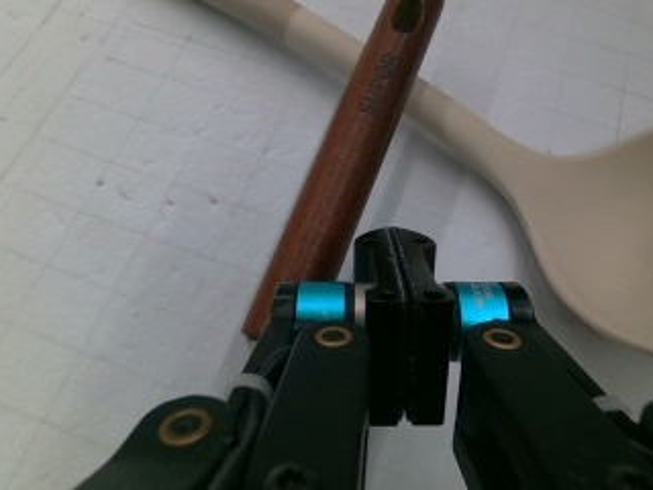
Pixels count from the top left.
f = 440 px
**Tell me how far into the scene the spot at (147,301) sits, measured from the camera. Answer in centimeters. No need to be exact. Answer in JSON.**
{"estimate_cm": 14}

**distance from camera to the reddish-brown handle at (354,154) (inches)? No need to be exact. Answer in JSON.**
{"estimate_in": 5}

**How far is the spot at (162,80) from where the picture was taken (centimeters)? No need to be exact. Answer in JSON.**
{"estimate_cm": 17}

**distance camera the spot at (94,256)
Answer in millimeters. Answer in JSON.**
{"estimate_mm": 142}

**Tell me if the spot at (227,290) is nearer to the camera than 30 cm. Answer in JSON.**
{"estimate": true}

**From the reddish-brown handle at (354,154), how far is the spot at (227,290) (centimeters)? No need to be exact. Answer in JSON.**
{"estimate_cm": 6}

